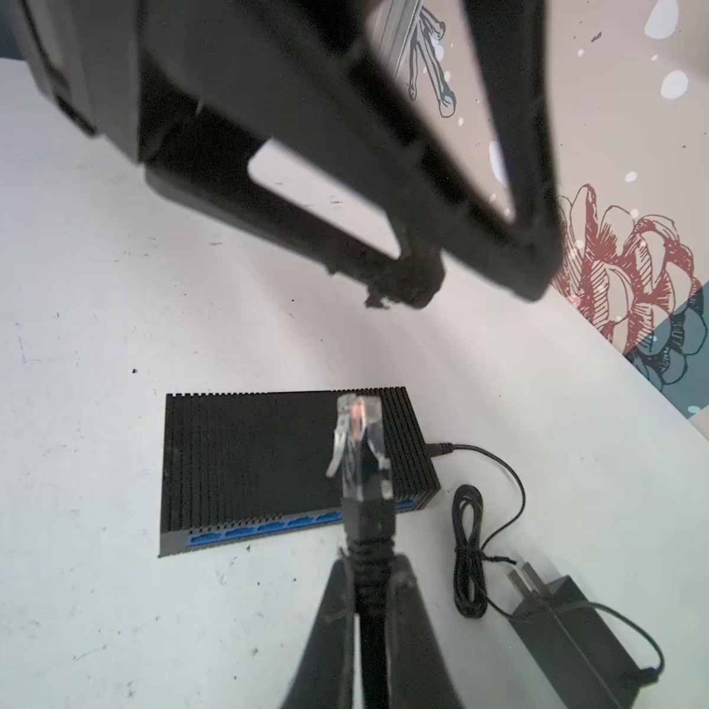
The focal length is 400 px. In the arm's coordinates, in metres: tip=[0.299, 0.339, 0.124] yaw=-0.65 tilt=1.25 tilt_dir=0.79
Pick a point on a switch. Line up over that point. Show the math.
Switch: at (272, 466)
Going straight down, the gripper lands at: (270, 657)
Offset right in the picture ≈ -0.016 m
Offset up in the picture ≈ 0.068 m
Picture right, in the arm's axes = (cos(yaw), sin(yaw)) = (cos(-0.65), sin(-0.65)) = (0.796, -0.605)
Picture up, in the arm's axes = (-sin(yaw), cos(yaw)) = (0.605, 0.796)
Move = offset right · picture right + offset up · picture up = -0.016 · (0.796, -0.605) + 0.068 · (0.605, 0.796) = (0.028, 0.064) m
Target = tip + move = (0.299, 0.339) + (0.028, 0.064) = (0.327, 0.403) m
Distance to move = √(0.028² + 0.064²) = 0.070 m
Already lined up (within 0.02 m)? 0.070 ≥ 0.02, so no
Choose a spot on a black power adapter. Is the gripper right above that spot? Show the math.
Black power adapter: at (573, 637)
Going straight down, the gripper lands at: (270, 657)
Offset right in the picture ≈ 0.132 m
Offset up in the picture ≈ 0.006 m
Picture right, in the arm's axes = (cos(yaw), sin(yaw)) = (cos(-0.65), sin(-0.65)) = (0.796, -0.605)
Picture up, in the arm's axes = (-sin(yaw), cos(yaw)) = (0.605, 0.796)
Move = offset right · picture right + offset up · picture up = 0.132 · (0.796, -0.605) + 0.006 · (0.605, 0.796) = (0.109, -0.075) m
Target = tip + move = (0.299, 0.339) + (0.109, -0.075) = (0.408, 0.264) m
Distance to move = √(0.109² + (-0.075)²) = 0.132 m
Lined up (within 0.02 m)? 0.132 ≥ 0.02, so no
